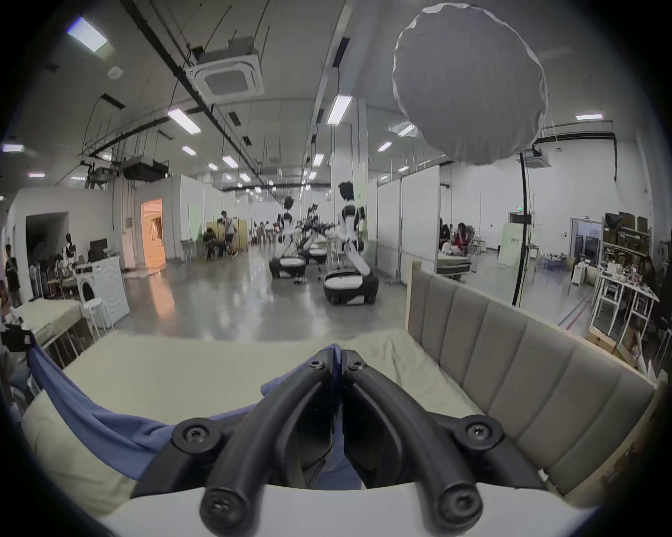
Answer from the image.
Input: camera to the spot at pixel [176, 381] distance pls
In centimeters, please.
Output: roughly 56 centimetres
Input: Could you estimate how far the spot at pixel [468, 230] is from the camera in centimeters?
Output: roughly 434 centimetres
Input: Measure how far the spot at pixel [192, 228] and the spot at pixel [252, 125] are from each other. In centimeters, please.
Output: roughly 455 centimetres
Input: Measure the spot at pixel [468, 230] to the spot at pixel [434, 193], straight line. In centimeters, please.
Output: roughly 304 centimetres
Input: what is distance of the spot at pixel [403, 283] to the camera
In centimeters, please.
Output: roughly 330 centimetres
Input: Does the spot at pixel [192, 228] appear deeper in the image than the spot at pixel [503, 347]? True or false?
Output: true
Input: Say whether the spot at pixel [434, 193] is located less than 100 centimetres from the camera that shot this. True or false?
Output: false
